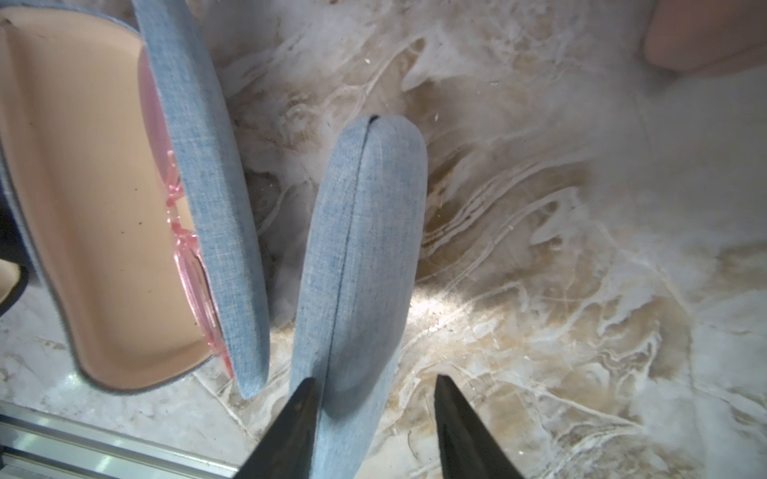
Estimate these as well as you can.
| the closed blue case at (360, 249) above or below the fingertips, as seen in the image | above |
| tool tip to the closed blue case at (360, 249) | 0.050 m |
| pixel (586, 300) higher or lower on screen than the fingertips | higher |
